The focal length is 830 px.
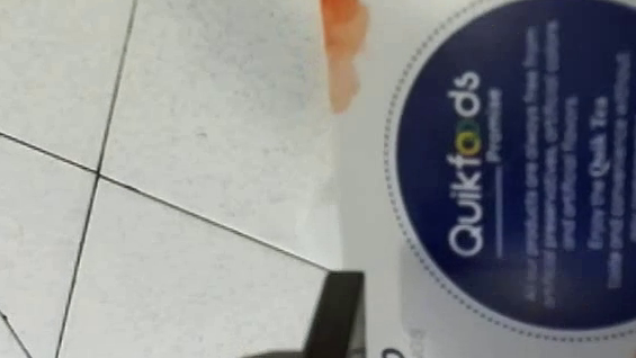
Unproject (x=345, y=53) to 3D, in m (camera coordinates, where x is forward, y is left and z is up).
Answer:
(0.163, -0.006, 0.024)

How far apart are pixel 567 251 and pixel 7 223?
26.7cm

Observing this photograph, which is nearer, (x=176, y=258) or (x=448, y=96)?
(x=448, y=96)

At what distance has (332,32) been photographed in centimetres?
16.3

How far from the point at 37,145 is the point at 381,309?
0.211 m

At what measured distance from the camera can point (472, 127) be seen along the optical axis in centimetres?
15.6

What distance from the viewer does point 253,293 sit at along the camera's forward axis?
33.9cm

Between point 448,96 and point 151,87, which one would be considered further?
point 151,87

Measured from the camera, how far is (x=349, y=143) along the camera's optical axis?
168 mm

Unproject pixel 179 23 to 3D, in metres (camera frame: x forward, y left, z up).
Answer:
(0.309, 0.049, 0.056)

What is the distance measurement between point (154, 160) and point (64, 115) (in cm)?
3.8

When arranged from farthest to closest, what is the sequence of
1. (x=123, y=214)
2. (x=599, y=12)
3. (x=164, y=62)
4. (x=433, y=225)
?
(x=123, y=214) → (x=164, y=62) → (x=433, y=225) → (x=599, y=12)

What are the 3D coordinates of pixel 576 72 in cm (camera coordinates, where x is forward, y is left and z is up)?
(14.5, -4.7, 1.9)

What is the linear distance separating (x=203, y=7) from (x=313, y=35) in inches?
1.60

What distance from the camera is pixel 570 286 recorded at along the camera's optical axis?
0.513ft

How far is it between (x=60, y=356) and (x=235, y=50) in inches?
6.44

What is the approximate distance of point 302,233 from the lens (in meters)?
0.325

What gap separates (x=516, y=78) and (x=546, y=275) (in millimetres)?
39

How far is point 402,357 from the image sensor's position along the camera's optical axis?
6.92 inches

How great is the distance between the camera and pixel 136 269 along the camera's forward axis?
350mm

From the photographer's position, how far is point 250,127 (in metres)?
0.316

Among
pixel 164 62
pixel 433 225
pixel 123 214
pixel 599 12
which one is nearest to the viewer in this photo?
pixel 599 12

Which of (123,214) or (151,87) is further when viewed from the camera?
(123,214)
